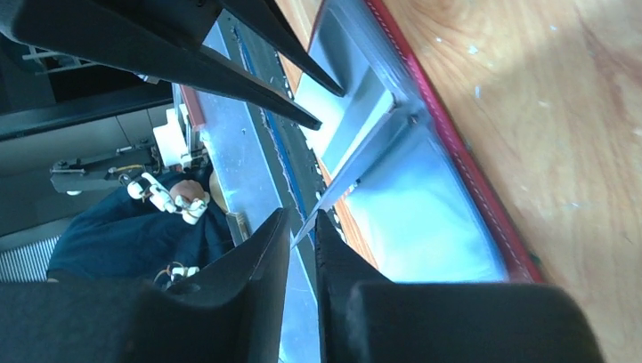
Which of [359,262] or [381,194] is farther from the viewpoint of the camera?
[381,194]

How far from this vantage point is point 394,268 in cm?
21.3

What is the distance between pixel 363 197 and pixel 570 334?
0.187 metres

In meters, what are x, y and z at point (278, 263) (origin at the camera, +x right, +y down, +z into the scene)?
(-0.012, 0.023, 0.106)

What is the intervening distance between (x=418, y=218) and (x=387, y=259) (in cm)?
5.1

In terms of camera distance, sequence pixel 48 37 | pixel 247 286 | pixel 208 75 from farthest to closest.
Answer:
pixel 208 75 → pixel 48 37 → pixel 247 286

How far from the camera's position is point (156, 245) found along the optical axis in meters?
1.090

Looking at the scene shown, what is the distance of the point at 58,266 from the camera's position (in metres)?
1.008

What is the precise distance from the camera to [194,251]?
1077 mm

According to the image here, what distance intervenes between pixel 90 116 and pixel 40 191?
800 mm

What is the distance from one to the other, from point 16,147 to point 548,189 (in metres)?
4.325

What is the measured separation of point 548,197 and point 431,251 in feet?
0.212

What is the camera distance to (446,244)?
16.1 cm

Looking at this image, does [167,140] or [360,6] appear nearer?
[360,6]

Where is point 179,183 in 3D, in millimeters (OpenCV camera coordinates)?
(-386, 6, 1040)

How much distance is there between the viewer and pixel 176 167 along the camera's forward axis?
1062mm

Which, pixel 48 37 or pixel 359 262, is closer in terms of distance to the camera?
pixel 359 262

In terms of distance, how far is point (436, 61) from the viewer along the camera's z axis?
0.467 feet

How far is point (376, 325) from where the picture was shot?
3.2cm

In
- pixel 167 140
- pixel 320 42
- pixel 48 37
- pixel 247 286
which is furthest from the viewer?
pixel 167 140

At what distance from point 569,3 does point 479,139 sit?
0.168 feet

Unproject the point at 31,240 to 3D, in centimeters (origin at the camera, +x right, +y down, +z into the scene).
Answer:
(-251.1, 51.4, 327.8)

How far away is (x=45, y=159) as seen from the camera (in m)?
3.604
